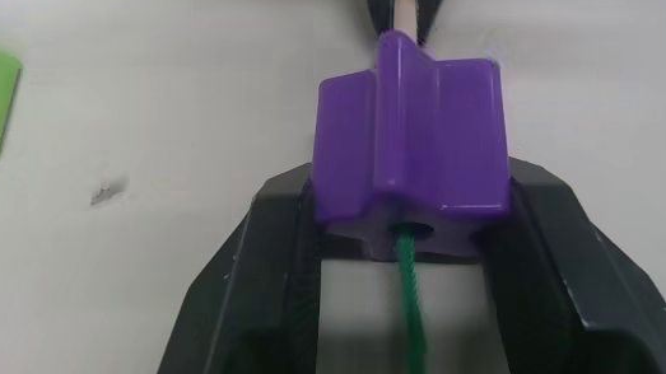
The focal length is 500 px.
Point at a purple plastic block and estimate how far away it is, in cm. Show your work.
Pixel: (409, 141)
Edges: (314, 149), (504, 140)
Apparent span = √((504 − 314)² + (149 − 140)²) = 190 px
Real span ≈ 3.0 cm
Distance = focal length × real span / apparent span = 500 × 3.0 / 190 = 7.9 cm
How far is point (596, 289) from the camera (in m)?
0.060
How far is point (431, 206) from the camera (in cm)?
7.2
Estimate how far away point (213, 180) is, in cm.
10.2
